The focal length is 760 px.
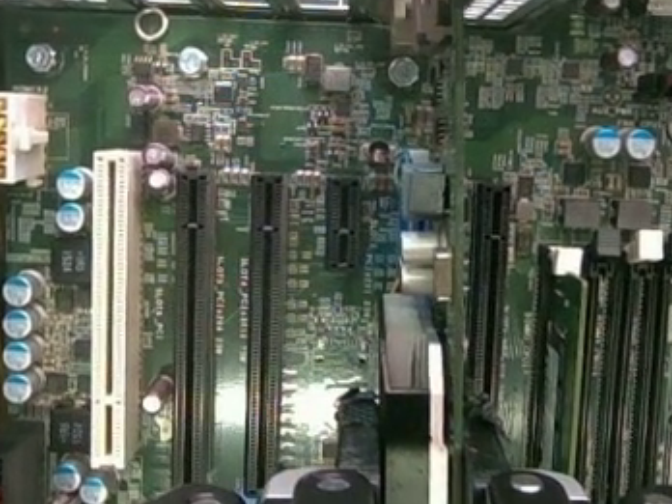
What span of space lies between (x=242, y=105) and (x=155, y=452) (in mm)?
102

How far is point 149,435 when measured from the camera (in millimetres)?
224

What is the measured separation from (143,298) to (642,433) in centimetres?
14.8

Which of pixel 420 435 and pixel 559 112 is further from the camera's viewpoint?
pixel 559 112

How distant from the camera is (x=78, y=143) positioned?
21.2 cm

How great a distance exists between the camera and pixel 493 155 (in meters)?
0.21

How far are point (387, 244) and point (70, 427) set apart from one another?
0.10 meters

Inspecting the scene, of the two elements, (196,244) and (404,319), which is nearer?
(404,319)

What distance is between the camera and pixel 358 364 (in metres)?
0.22

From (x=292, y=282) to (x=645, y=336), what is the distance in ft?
0.34

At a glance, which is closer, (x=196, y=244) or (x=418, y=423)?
(x=418, y=423)

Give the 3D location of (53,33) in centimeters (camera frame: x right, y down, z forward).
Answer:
(-7.8, -6.0, 20.7)

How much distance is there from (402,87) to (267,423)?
0.10 m

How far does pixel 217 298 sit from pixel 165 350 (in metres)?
0.02

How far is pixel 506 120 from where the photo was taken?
20.8cm

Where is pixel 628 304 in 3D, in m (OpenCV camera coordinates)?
(0.083, 0.015, 0.214)

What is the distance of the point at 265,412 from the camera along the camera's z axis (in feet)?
0.73

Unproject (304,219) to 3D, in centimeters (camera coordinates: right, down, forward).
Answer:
(-0.9, -0.9, 21.4)

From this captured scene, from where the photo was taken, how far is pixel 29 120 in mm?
199

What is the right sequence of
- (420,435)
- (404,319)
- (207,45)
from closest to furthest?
1. (420,435)
2. (404,319)
3. (207,45)

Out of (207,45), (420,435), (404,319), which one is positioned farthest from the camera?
(207,45)

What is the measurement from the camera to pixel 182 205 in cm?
21.3

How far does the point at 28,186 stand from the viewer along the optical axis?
21.4cm
